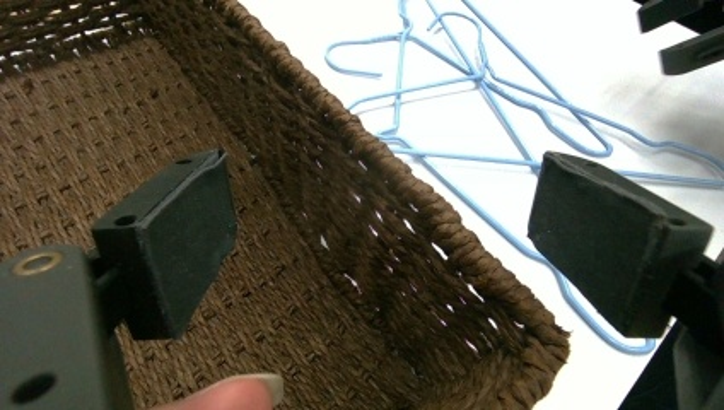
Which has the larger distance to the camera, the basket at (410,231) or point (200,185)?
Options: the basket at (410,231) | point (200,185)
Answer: the basket at (410,231)
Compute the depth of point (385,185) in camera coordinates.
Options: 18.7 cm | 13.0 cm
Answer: 13.0 cm
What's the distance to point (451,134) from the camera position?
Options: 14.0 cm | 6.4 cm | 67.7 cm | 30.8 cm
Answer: 30.8 cm
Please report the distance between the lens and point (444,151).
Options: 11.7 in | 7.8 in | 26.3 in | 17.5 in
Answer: 11.7 in
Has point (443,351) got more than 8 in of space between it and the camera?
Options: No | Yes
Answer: No
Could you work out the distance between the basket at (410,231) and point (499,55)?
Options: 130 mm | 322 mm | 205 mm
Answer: 322 mm
